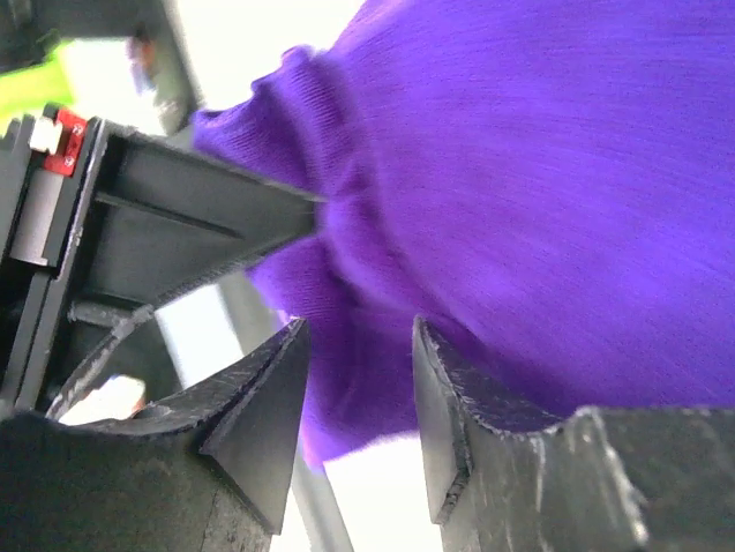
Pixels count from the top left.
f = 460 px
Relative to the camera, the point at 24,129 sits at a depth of 13 centimeters.
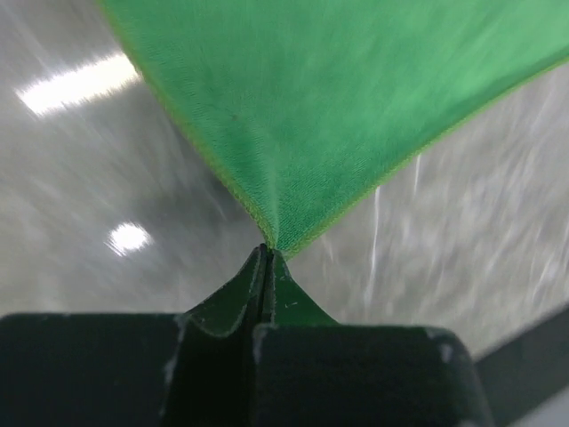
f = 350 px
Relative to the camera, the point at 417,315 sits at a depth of 28 centimeters.
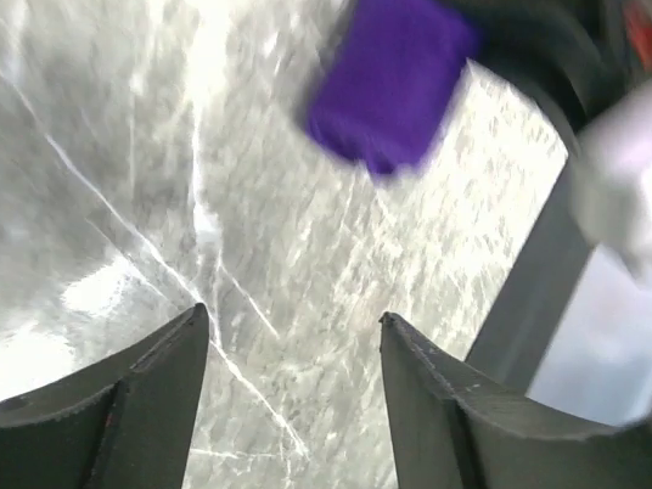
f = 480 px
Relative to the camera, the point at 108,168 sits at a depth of 20 centimeters.
